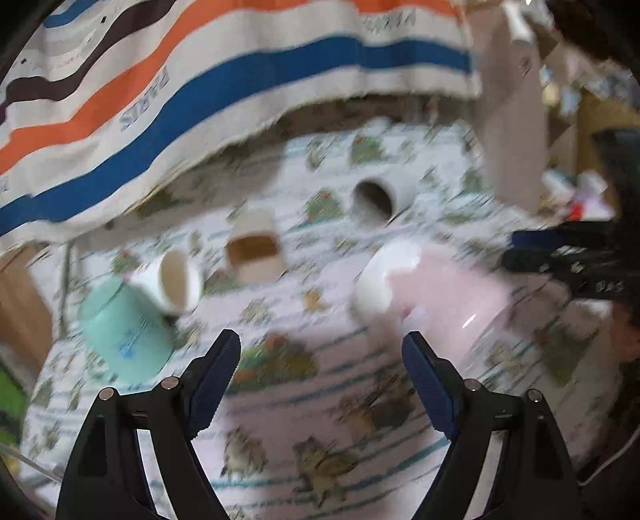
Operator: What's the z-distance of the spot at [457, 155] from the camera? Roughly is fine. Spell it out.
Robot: eighteen inches
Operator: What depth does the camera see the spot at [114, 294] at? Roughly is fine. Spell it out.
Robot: seven inches
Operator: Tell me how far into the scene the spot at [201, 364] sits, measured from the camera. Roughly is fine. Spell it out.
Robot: three inches
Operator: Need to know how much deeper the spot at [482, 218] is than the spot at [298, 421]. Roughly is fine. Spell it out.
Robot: nine inches
